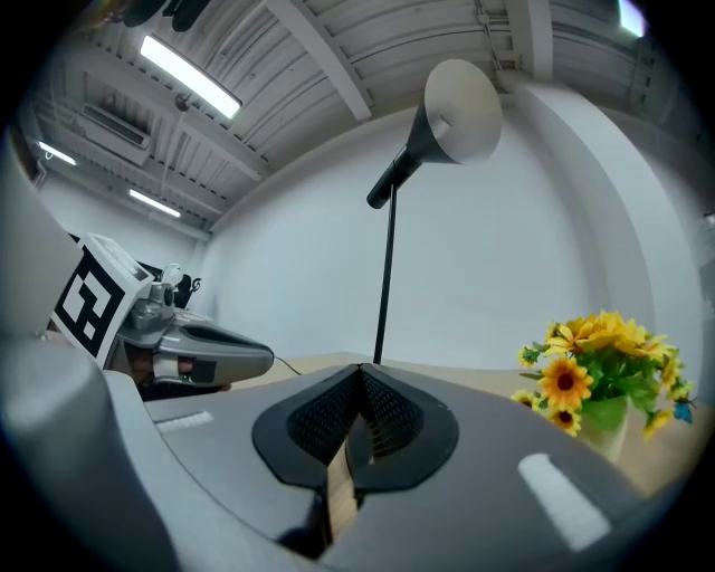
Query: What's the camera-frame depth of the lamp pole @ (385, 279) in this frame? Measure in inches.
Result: 10.3 in
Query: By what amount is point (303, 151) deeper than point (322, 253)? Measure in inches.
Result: 26.5 in
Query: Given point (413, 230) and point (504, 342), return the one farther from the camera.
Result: point (413, 230)
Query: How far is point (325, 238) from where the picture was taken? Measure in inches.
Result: 47.6 in
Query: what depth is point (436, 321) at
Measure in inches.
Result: 27.1 in
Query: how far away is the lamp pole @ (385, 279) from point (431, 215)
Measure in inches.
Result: 29.5 in
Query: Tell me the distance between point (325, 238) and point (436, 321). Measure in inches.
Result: 36.3 in
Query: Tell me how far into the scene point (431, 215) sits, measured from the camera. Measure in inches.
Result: 32.4 in
